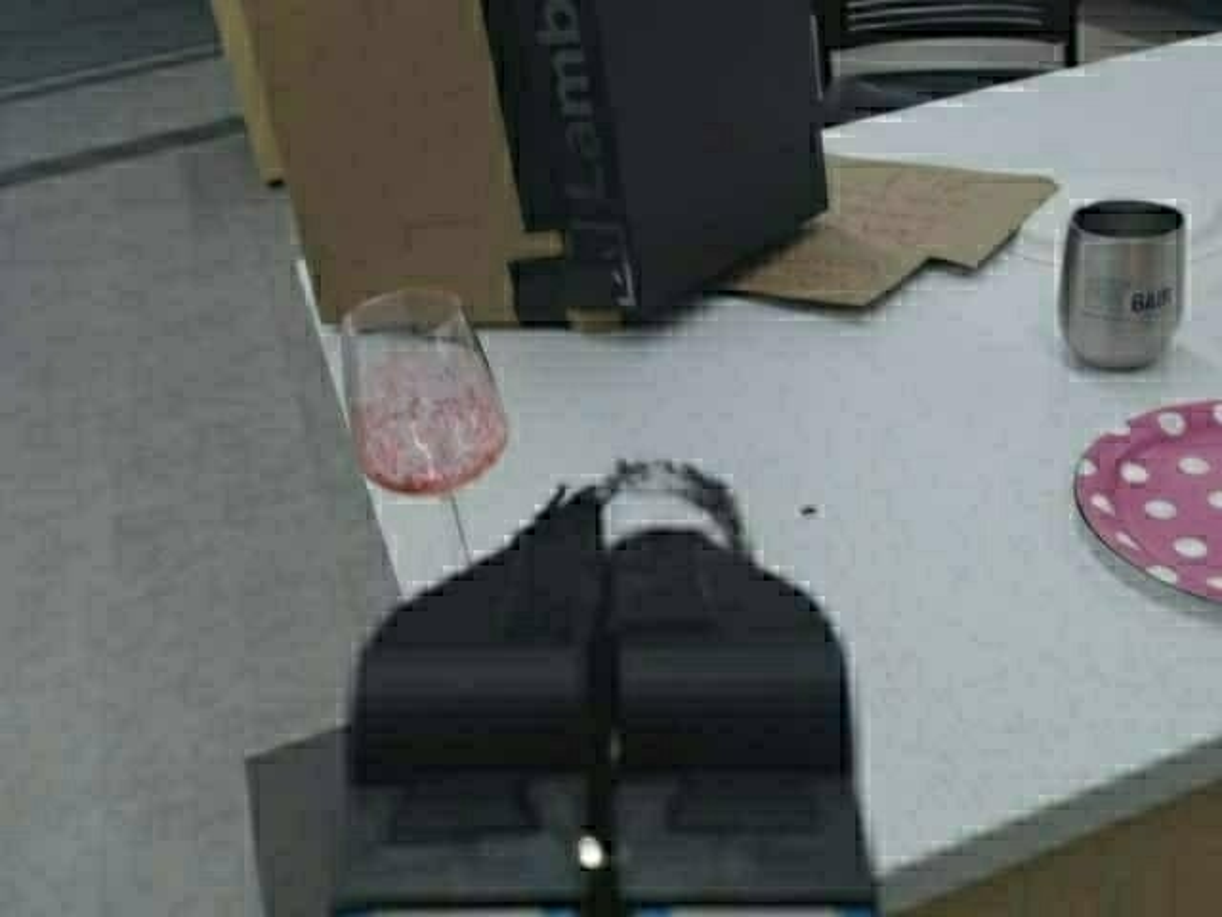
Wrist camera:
(1) What is the length of the steel cup at its widest or tallest, whichever is longer (meters)? Answer in JSON.
Solution: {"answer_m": 0.123}
(2) Width across the steel cup, please. Answer in meters. Answer in JSON.
Solution: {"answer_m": 0.083}
(3) Estimate how far from the lens the steel cup is. Answer in meters. Answer in JSON.
Solution: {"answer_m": 0.824}
